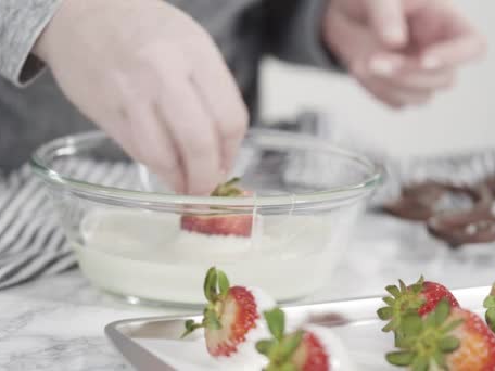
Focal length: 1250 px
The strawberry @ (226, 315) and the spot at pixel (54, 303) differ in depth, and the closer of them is the strawberry @ (226, 315).
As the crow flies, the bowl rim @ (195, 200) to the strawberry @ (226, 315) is 9 cm.
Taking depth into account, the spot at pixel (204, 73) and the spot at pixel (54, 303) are 15 cm apart.
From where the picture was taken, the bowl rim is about 63 cm away.
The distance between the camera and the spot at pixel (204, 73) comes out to 63 cm.
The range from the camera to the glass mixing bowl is 65 cm.
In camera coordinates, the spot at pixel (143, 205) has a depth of 64 cm.
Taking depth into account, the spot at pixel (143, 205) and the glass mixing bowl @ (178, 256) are 4 cm apart.
